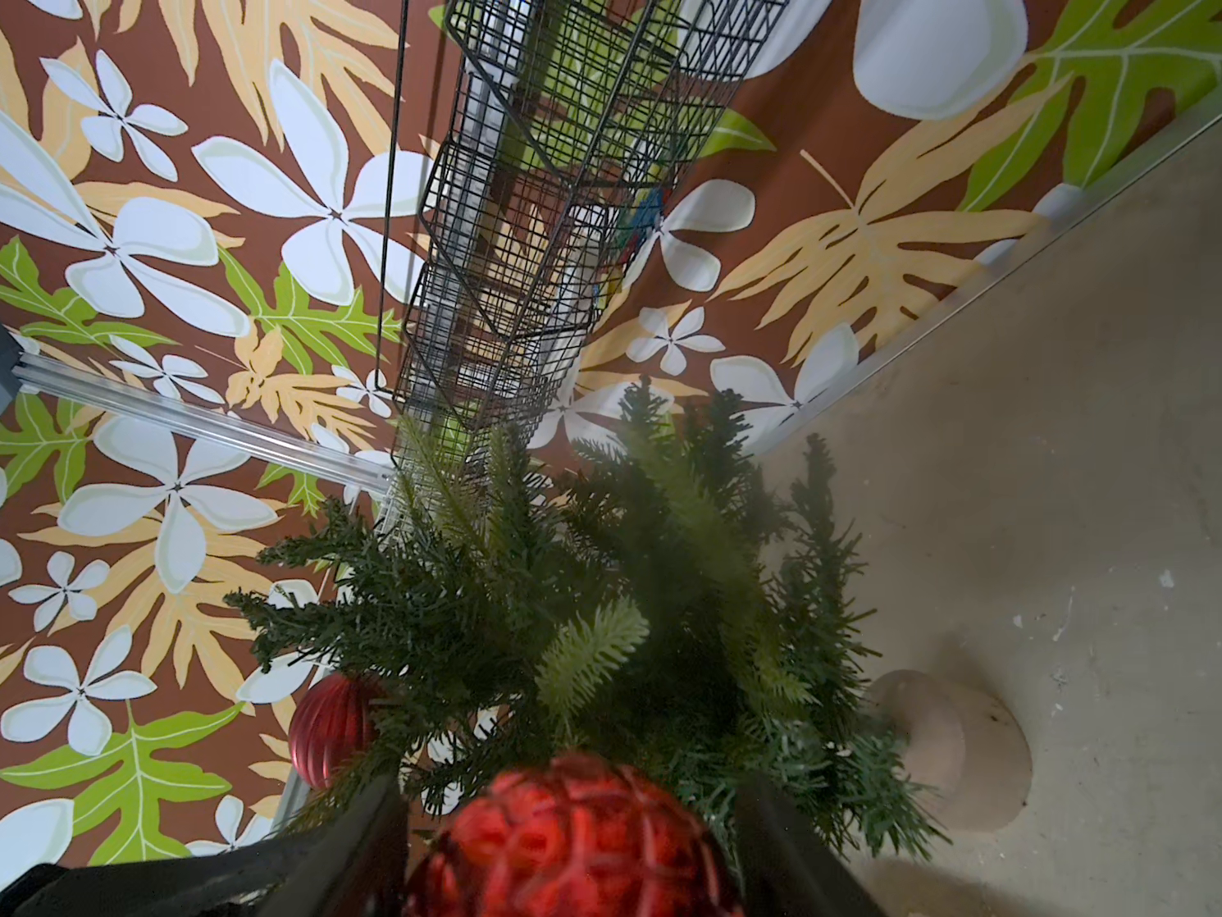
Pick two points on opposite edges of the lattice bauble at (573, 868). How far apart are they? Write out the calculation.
Physical size ≈ 4.4 cm
Edge pixels: (418, 868), (726, 868)
Size in the image = 726 - 418 = 308 px
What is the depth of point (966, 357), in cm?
41.5
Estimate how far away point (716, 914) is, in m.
0.072
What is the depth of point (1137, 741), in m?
0.263
